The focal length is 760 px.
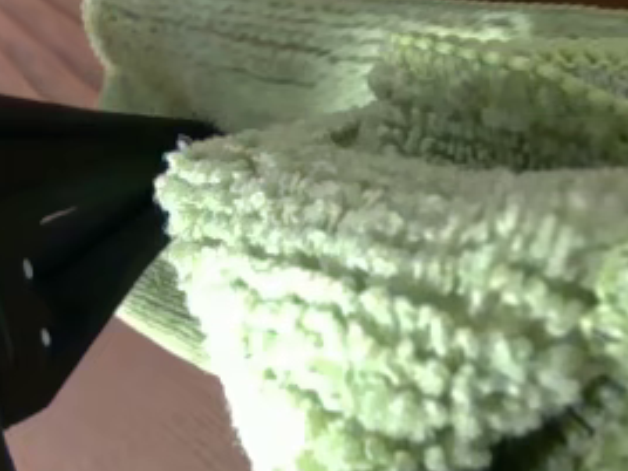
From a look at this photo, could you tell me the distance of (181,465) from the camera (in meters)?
0.25

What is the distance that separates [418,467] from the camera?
6.6cm

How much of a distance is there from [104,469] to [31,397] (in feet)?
0.42

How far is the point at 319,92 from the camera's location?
164mm

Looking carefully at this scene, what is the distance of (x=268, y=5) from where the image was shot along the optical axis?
0.17 m

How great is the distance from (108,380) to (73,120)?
5.07 inches

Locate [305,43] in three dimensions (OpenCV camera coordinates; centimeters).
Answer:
(-0.1, -4.1, 16.2)

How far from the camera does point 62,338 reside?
17.7 centimetres

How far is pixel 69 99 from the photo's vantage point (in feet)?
0.85

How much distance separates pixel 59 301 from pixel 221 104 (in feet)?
0.20

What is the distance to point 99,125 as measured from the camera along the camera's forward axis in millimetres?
175

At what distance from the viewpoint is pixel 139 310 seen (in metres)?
0.22

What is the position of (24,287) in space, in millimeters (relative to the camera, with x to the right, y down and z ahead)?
(-57, 10, 157)

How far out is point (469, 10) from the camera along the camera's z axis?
0.465 ft

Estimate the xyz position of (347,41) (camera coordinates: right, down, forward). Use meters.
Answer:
(0.007, -0.040, 0.155)
